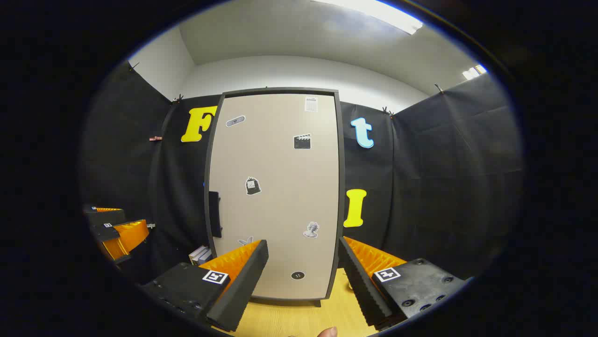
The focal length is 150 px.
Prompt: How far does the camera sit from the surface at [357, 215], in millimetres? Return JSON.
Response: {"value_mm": 781}

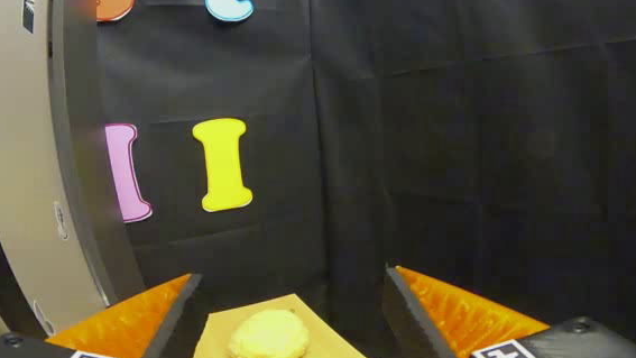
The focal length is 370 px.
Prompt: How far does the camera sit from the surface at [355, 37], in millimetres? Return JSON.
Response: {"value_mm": 939}

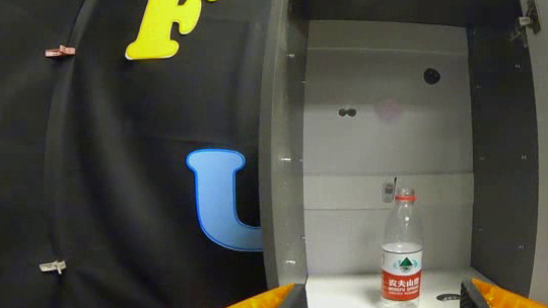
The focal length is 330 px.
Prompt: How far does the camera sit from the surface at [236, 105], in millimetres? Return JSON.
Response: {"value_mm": 855}

